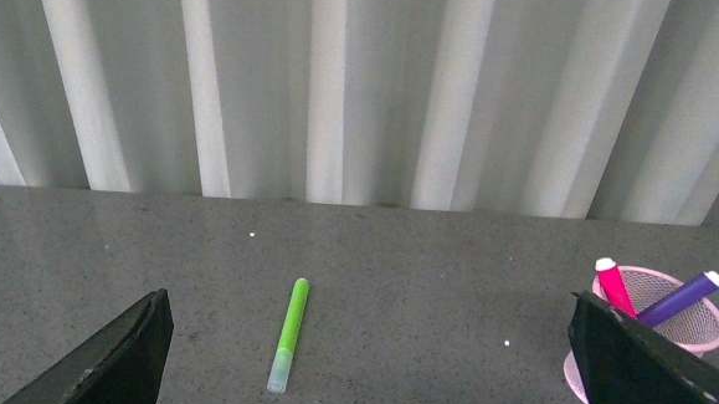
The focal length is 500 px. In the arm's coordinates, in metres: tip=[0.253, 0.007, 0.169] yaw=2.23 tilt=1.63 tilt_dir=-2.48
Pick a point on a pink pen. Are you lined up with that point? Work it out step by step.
Pink pen: at (614, 286)
Spot straight below the gripper: below the image
Gap right in the image ≈ 0.219 m
Gap up in the image ≈ 0.227 m
Image right, in the arm's axes = (cos(yaw), sin(yaw)) = (cos(2.23), sin(2.23)) = (-0.612, 0.790)
Image up, in the arm's axes = (-sin(yaw), cos(yaw)) = (-0.790, -0.612)
Move = gap right * image right + gap up * image up = 0.219 * (-0.612, 0.790) + 0.227 * (-0.790, -0.612) = (-0.313, 0.034) m
New position = tip + move = (0.253, 0.007) + (-0.313, 0.034) = (-0.060, 0.041) m
Distance to move = sqrt((-0.313)^2 + 0.034^2) = 0.315 m
Lined up (within 0.02 m)? 0.315 >= 0.02, so no
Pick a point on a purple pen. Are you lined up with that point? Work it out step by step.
Purple pen: at (681, 298)
Spot straight below the gripper: below the image
Gap right in the image ≈ 0.258 m
Gap up in the image ≈ 0.209 m
Image right, in the arm's axes = (cos(yaw), sin(yaw)) = (cos(2.23), sin(2.23)) = (-0.612, 0.790)
Image up, in the arm's axes = (-sin(yaw), cos(yaw)) = (-0.790, -0.612)
Move = gap right * image right + gap up * image up = 0.258 * (-0.612, 0.790) + 0.209 * (-0.790, -0.612) = (-0.323, 0.076) m
New position = tip + move = (0.253, 0.007) + (-0.323, 0.076) = (-0.070, 0.083) m
Distance to move = sqrt((-0.323)^2 + 0.076^2) = 0.332 m
Lined up (within 0.02 m)? 0.332 >= 0.02, so no
